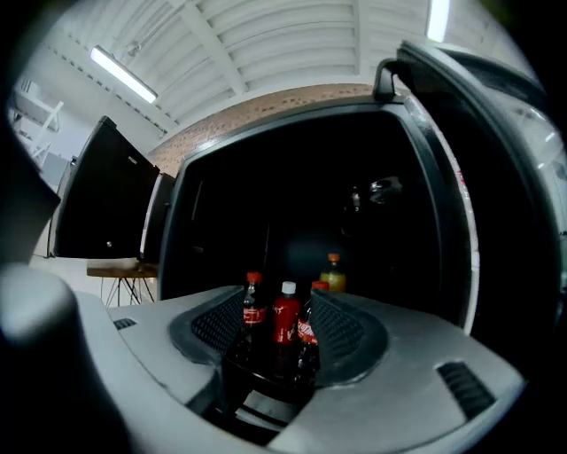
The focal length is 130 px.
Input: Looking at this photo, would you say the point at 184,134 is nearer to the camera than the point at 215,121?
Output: Nope.
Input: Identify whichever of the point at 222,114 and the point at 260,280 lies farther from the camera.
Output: point at 222,114
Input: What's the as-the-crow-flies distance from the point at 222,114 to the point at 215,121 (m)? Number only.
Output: 0.12
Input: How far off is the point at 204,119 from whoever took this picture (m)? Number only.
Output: 1.34
